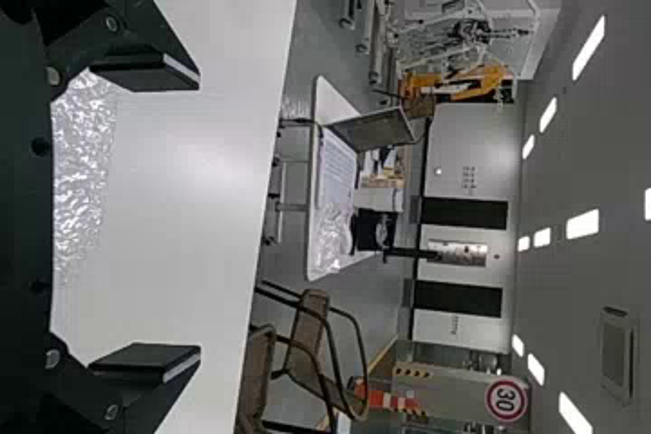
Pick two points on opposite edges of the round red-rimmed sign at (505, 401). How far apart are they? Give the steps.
True span ~ 44.0 cm
Opposite edges: (487, 401), (527, 401)
Apparent span = 527 - 487 = 40 px
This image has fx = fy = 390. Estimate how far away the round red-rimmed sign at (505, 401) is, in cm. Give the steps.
Distance = focal length * true span / apparent span = 390 * 44.0 / 40 = 429.0 cm
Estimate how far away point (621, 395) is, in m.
3.529
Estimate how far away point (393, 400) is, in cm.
448.1
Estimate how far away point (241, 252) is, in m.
0.577
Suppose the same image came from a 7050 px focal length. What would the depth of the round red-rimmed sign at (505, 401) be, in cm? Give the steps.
Distance = focal length * true span / apparent span = 7050 * 44.0 / 40 = 7755.0 cm
